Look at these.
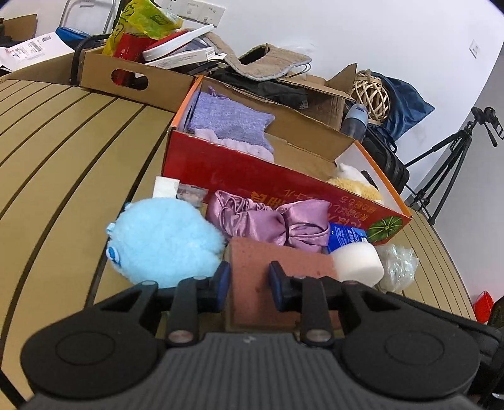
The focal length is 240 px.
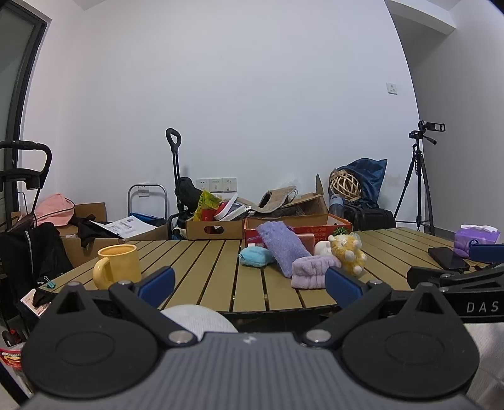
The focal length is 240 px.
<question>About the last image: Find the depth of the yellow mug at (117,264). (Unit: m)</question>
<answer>0.425 meters.</answer>
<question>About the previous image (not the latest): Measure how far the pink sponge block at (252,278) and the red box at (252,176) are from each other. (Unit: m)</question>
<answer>0.099 meters.</answer>
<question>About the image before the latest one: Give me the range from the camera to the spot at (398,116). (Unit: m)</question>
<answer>0.727 meters.</answer>
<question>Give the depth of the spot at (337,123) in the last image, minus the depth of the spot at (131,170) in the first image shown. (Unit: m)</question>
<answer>1.172 meters.</answer>
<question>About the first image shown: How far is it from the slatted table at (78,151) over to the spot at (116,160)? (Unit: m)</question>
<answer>0.051 meters.</answer>
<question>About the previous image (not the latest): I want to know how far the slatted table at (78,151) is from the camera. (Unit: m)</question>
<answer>0.212 meters.</answer>
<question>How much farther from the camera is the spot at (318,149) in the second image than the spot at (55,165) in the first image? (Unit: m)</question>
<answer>1.240 meters.</answer>
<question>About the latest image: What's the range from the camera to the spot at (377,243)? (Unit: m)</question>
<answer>0.680 meters.</answer>
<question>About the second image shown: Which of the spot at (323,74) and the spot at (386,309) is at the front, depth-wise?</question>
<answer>The spot at (386,309).</answer>
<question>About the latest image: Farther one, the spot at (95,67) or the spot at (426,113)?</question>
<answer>The spot at (426,113).</answer>
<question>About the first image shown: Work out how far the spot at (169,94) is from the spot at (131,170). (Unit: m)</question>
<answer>0.183 meters.</answer>
